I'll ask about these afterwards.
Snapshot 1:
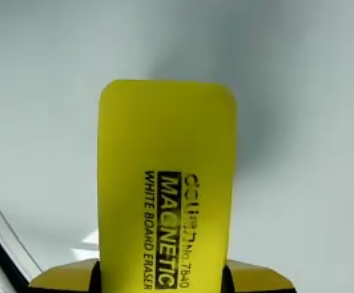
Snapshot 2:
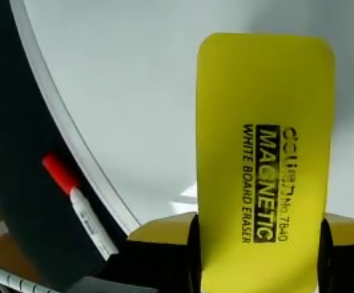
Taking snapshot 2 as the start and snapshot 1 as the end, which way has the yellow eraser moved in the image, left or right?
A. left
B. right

A.

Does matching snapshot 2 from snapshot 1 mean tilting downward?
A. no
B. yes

B.

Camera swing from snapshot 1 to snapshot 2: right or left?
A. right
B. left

B.

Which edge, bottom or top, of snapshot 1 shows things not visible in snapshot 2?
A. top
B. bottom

A.

